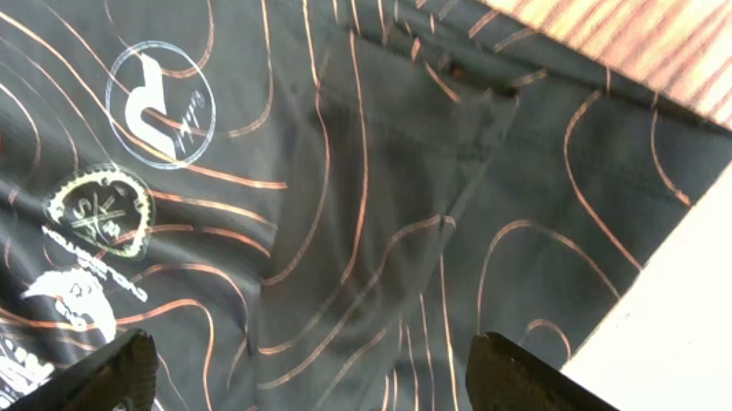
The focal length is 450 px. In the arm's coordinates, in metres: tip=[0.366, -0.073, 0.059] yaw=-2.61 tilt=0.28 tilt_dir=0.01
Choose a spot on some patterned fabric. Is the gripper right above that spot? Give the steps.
Patterned fabric: pixel (239, 150)
Where the gripper would land: (358, 239)
Offset right in the image ~ -0.043 m
Offset up in the image ~ 0.029 m
Image right, in the arm's axes = (cos(yaw), sin(yaw)) = (cos(-2.61), sin(-2.61)) = (-0.862, -0.507)
Image up, in the arm's axes = (-sin(yaw), cos(yaw)) = (0.507, -0.862)
Move = offset right * image right + offset up * image up = -0.043 * (-0.862, -0.507) + 0.029 * (0.507, -0.862) = (0.052, -0.003) m
Target = tip + move = (0.366, -0.073) + (0.052, -0.003) = (0.418, -0.076) m
Distance to move = sqrt(0.052**2 + (-0.003)**2) = 0.052 m
Lined up (within 0.02 m)? 0.052 >= 0.02, so no
